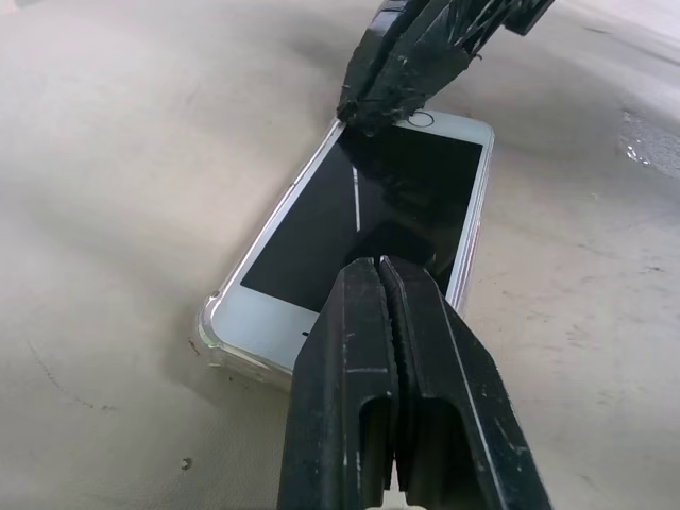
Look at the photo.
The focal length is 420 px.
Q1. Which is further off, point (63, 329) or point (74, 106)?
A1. I'd go with point (74, 106).

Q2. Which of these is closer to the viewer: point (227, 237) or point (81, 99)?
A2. Pretty sure it's point (227, 237).

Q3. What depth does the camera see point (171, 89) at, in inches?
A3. It's about 6.2 inches away.

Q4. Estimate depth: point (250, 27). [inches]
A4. Its depth is about 7.5 inches.

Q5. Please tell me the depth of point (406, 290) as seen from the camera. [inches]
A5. 2.9 inches.

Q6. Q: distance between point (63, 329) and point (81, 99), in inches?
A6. Roughly 3.6 inches.

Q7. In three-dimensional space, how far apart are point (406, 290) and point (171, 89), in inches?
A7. Just about 5.1 inches.

